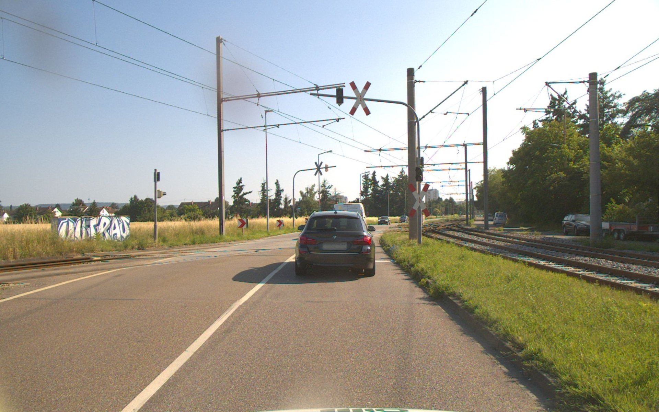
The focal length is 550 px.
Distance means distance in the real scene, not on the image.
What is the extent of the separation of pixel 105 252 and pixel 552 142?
5165 cm

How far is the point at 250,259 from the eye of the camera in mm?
16789

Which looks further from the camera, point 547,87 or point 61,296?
point 547,87

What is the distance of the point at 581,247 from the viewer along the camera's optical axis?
920 inches

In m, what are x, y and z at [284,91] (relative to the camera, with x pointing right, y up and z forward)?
(-2.65, 5.57, 29.17)

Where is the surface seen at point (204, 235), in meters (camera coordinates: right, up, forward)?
(-7.28, -1.70, 30.79)

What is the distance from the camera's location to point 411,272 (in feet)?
44.2

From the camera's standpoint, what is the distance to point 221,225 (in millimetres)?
30432

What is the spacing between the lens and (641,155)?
32.7 meters

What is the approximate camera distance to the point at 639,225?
29063 mm

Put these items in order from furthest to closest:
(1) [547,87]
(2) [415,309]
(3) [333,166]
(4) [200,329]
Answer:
(3) [333,166], (1) [547,87], (2) [415,309], (4) [200,329]

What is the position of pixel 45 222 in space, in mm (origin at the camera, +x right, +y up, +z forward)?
(-10449, -697, 20008)

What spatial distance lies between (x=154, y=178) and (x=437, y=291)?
1803cm

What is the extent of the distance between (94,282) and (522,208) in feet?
179

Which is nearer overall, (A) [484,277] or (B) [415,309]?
(B) [415,309]

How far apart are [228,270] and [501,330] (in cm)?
862

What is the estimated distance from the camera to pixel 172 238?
27236mm

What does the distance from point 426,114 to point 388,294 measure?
52.5 feet

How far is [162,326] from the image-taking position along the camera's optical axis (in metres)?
7.15

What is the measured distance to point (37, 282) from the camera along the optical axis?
1105cm

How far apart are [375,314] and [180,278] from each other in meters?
5.46

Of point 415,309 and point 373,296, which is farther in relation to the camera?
point 373,296

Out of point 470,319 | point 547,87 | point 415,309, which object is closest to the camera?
point 470,319
